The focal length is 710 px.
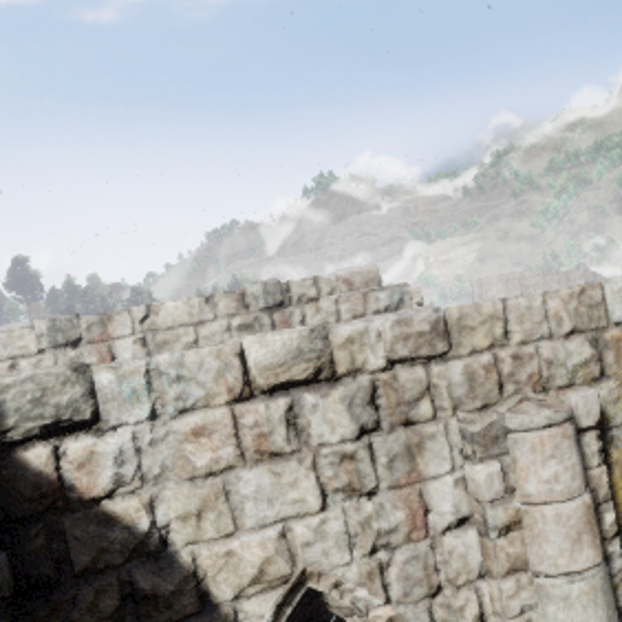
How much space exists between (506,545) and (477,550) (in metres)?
0.28

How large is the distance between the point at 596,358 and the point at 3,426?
4.82 meters

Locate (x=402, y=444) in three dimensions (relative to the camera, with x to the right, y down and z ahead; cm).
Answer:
(79, 110, 574)

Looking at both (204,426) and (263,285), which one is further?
(263,285)

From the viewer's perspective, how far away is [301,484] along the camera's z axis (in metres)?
5.51

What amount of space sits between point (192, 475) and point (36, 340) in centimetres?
433

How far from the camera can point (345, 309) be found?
32.2 feet

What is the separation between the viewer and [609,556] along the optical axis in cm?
588

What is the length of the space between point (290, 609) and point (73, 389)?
225cm

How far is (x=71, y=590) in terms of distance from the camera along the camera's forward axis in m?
5.06

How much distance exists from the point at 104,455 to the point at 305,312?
503 cm

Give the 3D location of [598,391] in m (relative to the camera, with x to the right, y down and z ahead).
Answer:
(2.74, 0.77, 6.29)

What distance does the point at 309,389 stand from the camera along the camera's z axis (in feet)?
18.4

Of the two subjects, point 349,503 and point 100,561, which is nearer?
point 100,561

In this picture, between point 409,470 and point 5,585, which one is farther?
point 409,470

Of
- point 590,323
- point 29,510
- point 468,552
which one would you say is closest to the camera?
point 29,510

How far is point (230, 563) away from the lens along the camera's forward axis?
17.5 ft

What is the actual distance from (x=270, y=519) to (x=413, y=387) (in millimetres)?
1520

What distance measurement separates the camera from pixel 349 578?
18.1ft

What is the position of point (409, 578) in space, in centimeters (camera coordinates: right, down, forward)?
(83, 218, 564)

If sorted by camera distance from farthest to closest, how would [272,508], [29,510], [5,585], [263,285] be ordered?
[263,285]
[272,508]
[29,510]
[5,585]

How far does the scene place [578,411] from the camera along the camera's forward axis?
5898 millimetres

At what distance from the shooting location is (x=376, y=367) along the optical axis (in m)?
5.75
